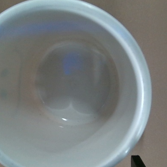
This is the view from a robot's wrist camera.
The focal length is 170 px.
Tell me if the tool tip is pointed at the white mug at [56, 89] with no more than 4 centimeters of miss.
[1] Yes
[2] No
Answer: 2
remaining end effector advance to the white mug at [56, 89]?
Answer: 0.9 centimeters
